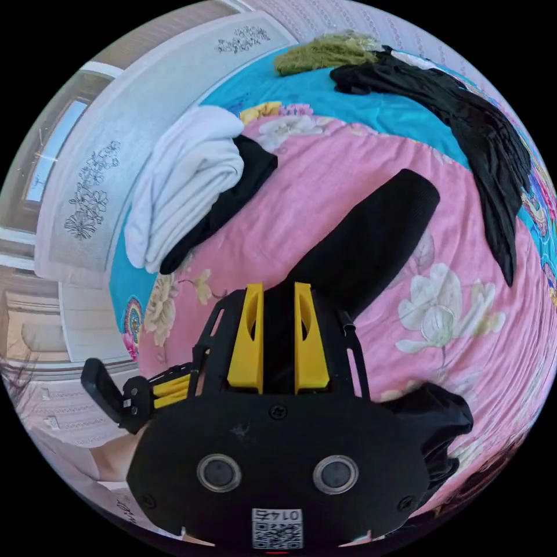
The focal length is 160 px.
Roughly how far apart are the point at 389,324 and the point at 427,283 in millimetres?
52

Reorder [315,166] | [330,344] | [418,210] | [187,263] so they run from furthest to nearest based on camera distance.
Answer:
[187,263] → [315,166] → [418,210] → [330,344]

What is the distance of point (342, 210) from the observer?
14.8 cm

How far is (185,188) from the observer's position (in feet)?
0.59

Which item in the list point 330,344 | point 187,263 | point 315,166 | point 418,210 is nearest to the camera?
point 330,344

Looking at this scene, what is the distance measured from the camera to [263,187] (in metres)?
0.19

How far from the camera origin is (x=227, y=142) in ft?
0.52

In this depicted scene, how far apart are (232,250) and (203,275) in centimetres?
6.4

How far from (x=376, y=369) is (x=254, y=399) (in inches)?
5.30

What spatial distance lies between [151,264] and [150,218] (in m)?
0.09

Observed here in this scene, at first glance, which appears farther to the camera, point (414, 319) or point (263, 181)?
point (263, 181)

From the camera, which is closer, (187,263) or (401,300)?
(401,300)

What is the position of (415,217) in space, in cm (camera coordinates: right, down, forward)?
(12.2, -6.0, 11.0)

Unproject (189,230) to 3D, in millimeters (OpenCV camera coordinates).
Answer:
(-135, -81, 212)

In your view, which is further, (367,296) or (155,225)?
(155,225)

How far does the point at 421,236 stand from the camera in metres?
0.11

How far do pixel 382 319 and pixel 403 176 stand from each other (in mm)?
148

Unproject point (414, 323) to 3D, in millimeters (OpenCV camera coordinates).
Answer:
(121, 35, 116)

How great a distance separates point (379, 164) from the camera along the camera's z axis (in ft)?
0.44

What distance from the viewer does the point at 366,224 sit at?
0.435 feet

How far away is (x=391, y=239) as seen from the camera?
0.398ft

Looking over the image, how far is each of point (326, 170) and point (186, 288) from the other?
26.5 centimetres

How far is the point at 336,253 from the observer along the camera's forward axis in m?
0.14
